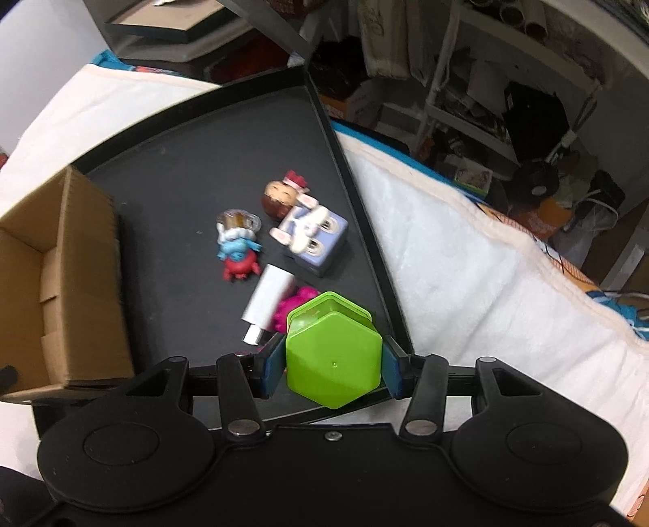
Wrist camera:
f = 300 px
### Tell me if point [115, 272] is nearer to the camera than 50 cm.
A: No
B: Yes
B

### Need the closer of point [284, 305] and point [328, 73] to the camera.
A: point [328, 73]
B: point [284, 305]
B

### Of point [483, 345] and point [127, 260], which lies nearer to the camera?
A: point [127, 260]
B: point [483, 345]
B

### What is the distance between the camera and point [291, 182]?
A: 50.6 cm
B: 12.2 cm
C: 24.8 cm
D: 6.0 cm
C

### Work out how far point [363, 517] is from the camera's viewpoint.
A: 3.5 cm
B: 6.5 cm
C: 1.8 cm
A

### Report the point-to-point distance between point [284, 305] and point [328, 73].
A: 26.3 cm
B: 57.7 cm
B

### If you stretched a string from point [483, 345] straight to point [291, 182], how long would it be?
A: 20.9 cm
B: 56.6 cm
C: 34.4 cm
A

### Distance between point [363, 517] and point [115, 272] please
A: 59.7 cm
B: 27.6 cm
B

